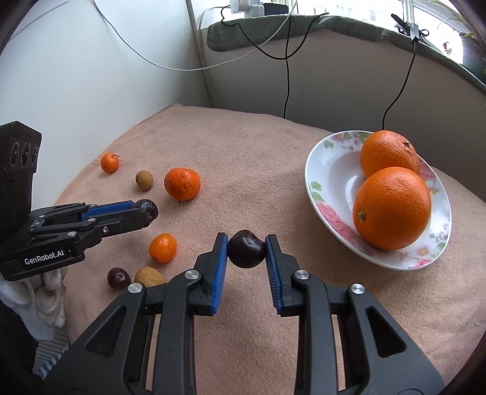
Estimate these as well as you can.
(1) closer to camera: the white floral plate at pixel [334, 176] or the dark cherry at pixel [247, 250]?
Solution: the dark cherry
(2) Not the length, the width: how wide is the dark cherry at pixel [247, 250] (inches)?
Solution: 0.9 inches
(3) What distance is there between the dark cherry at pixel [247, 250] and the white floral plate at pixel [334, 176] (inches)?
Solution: 5.1 inches
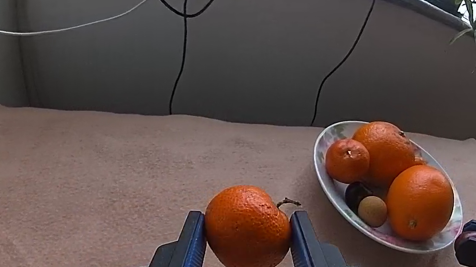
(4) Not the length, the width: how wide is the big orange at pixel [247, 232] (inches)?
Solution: 1.4 inches
